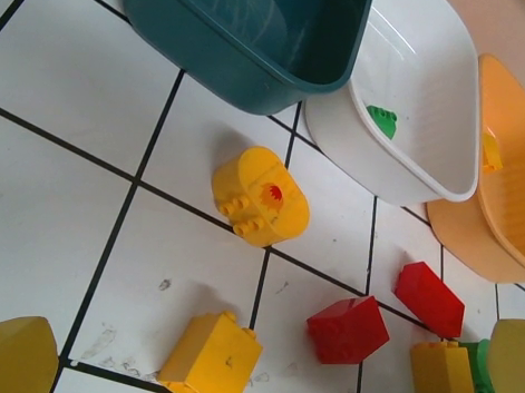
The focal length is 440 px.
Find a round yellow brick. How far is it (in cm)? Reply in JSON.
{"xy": [260, 196], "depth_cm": 26.7}
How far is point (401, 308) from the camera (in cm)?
36.4
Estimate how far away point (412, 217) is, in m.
0.415
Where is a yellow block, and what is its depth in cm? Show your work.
Position in the image: (210, 361)
Edge pixels: (178, 339), (247, 382)
Size in pixels = √((247 − 178)² + (382 − 339)²) = 81 px
True size ≈ 4.3 cm
Depth = focal length × true size ÷ size in pixels = 440 × 4.3 ÷ 81 = 23.4 cm
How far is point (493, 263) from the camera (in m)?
0.413
